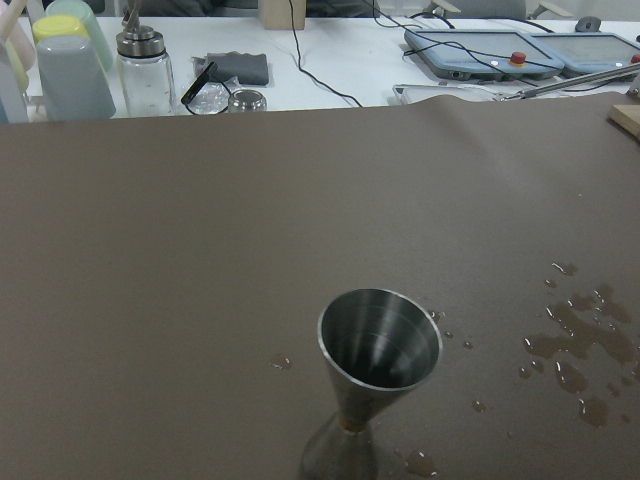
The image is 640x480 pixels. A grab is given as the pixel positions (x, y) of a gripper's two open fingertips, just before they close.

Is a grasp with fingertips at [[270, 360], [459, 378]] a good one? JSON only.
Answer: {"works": true}

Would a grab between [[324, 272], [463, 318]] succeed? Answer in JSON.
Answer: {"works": false, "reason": "misses"}

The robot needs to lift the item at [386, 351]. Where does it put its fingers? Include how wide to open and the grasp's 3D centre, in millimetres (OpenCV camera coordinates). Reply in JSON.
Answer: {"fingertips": [[287, 348], [450, 405]], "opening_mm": 70, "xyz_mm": [19, 56, 193]}

